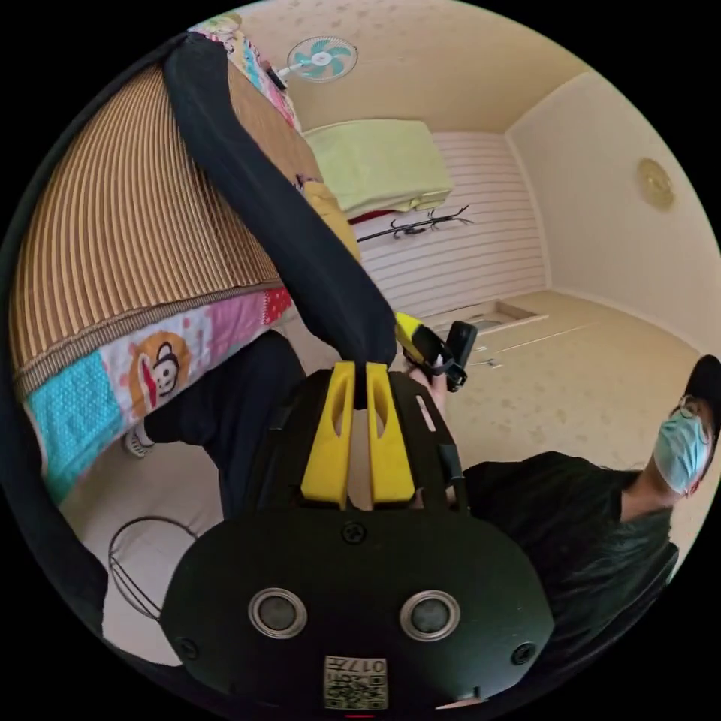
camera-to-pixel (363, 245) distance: 202.8 centimeters.
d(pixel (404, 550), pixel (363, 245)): 239.2 centimeters.
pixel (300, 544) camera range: 4.2 centimeters.
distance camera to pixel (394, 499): 6.1 centimeters.
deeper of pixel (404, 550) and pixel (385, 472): Pixel (385, 472).
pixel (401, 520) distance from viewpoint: 4.9 centimeters.
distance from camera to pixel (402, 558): 4.0 centimeters.
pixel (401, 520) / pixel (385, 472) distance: 2.0 centimeters.
